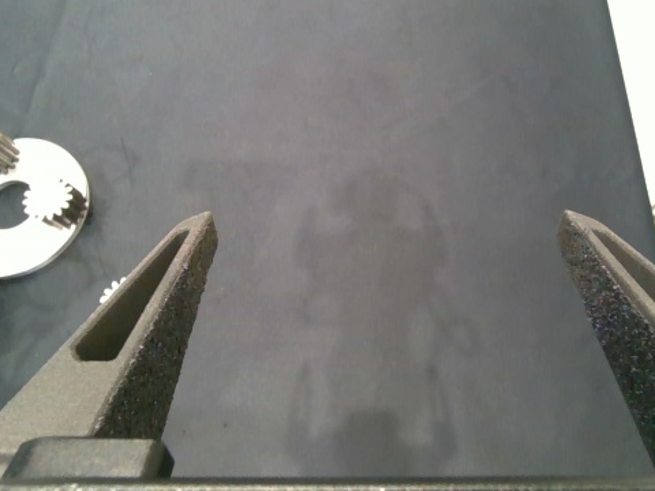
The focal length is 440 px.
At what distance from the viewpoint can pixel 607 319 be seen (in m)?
0.098

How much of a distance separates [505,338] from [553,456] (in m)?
0.097

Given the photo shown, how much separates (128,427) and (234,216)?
35.1cm

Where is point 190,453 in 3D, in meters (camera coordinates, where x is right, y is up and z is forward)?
(-0.109, -0.166, 0.356)

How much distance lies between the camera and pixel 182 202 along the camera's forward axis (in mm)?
425

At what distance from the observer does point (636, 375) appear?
8.8cm

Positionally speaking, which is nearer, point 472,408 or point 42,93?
point 472,408

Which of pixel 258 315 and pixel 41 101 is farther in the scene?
pixel 41 101

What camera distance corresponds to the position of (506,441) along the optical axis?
34.8cm

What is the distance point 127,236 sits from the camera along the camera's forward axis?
1.368 feet

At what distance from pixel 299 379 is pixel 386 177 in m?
0.202

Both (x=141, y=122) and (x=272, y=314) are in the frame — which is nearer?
(x=272, y=314)

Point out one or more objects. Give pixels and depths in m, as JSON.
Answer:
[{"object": "plate", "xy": [12, 203], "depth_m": 0.432}]

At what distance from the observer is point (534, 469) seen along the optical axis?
340 mm

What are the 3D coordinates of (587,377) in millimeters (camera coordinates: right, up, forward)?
(218, -111, 361)

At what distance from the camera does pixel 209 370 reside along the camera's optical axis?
0.376 meters

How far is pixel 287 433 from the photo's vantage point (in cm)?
35.8

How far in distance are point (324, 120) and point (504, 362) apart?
28.3 cm
